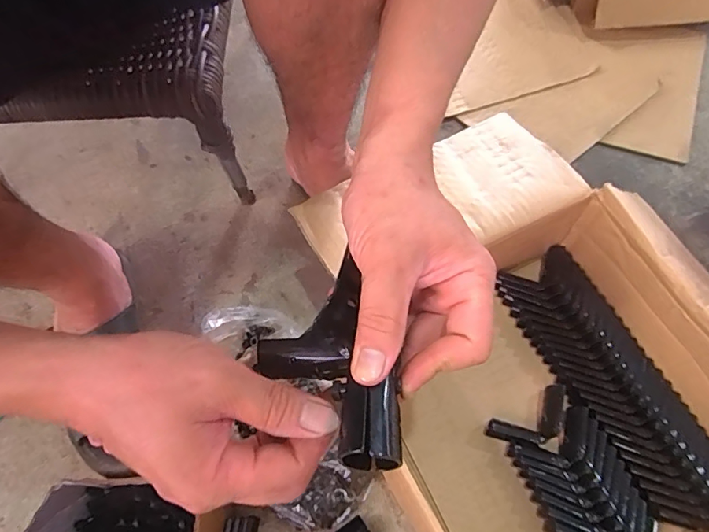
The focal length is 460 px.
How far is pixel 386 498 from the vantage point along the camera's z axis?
45.8cm

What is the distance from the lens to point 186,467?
0.673 feet

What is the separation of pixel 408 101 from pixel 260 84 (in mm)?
521

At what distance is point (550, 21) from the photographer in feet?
2.437

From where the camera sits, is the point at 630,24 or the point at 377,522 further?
the point at 630,24

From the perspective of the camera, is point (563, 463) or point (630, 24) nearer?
point (563, 463)

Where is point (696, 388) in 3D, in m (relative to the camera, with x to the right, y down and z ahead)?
(0.329, 0.119, 0.435)

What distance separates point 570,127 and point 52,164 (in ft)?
2.373

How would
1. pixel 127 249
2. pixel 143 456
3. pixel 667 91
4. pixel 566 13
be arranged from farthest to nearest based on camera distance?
pixel 566 13 > pixel 667 91 > pixel 127 249 > pixel 143 456

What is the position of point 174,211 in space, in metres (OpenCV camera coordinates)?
(-0.240, -0.071, 0.629)

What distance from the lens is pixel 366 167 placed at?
0.865 feet

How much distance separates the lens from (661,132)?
654 millimetres

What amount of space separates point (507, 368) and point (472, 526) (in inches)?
6.56

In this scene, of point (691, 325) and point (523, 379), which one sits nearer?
point (691, 325)

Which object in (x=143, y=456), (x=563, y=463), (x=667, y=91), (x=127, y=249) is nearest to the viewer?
(x=143, y=456)

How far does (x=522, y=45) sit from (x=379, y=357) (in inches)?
26.45

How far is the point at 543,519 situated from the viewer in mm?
436

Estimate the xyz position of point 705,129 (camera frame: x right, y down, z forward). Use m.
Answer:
(0.479, -0.184, 0.642)

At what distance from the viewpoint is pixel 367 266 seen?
0.238 meters

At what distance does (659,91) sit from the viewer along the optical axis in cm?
67.7

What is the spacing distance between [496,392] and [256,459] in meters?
0.340

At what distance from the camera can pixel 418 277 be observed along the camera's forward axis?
244 millimetres

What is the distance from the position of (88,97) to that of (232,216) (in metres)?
0.211
